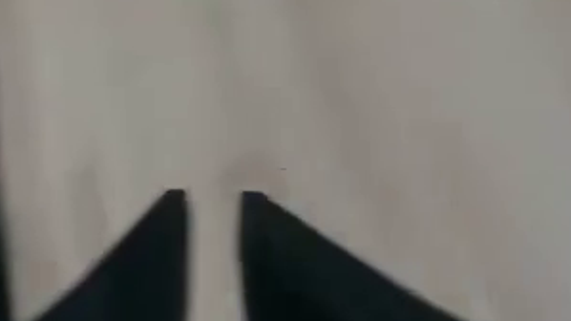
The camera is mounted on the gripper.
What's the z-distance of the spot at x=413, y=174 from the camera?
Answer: 446 millimeters
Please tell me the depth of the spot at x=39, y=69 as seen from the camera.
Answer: 535 millimeters
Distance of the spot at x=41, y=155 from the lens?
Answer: 507 millimeters
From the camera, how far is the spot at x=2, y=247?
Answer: 487 millimeters
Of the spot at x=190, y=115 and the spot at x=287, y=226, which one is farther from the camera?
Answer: the spot at x=190, y=115
